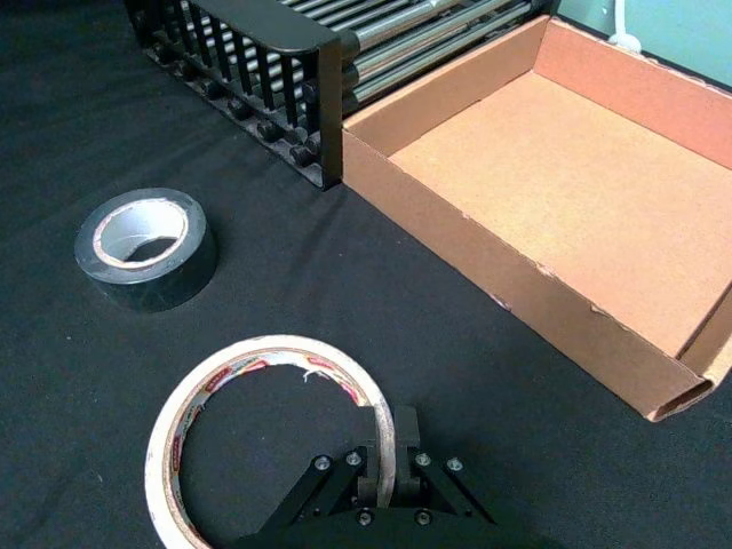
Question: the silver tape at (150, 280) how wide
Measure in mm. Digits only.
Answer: 56

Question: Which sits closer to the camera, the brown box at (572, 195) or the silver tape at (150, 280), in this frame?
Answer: silver tape

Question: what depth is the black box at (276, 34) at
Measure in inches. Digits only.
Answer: 7.7

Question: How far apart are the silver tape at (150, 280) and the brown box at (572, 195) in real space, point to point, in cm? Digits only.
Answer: 23.3

